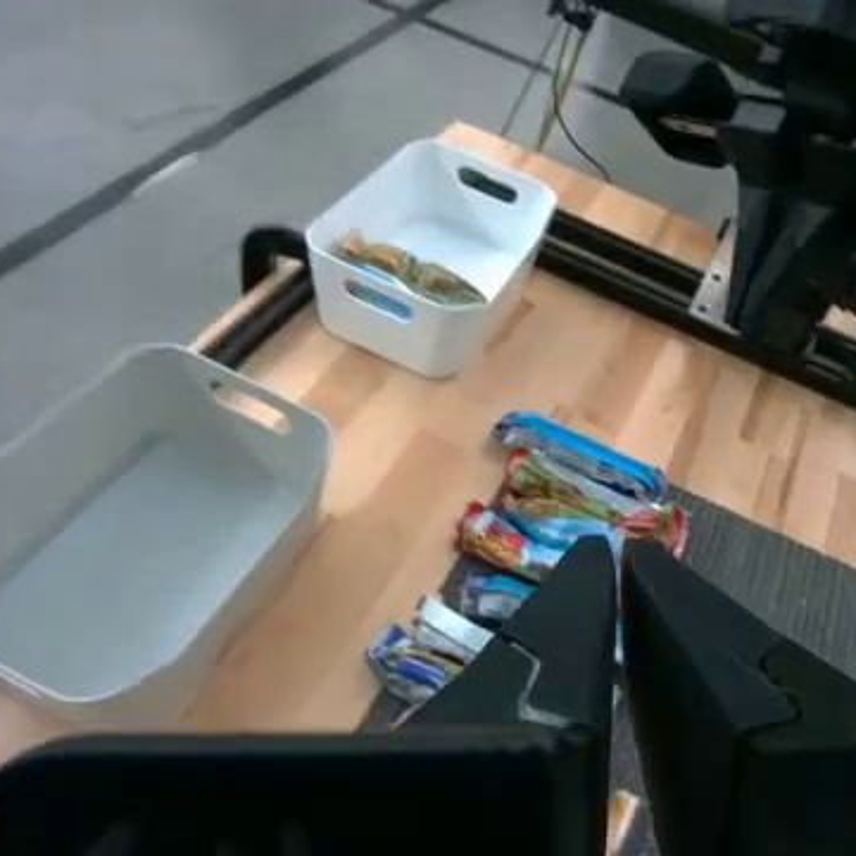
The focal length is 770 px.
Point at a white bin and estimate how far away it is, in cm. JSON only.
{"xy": [89, 562], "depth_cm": 44.7}
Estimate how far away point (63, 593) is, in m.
0.433
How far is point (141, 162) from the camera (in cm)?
203.0
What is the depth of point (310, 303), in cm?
62.3
